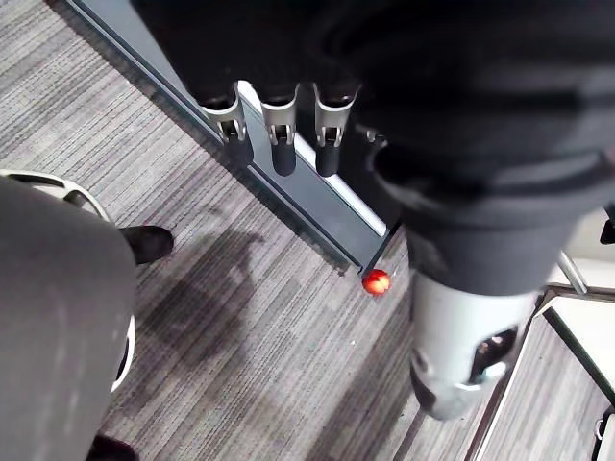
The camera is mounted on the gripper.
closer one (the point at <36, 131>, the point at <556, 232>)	point at <556, 232>
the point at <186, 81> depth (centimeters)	9
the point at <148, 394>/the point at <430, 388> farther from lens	point at <148, 394>
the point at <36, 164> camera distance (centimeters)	48
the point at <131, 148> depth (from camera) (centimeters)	52
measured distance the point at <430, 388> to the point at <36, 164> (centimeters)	65
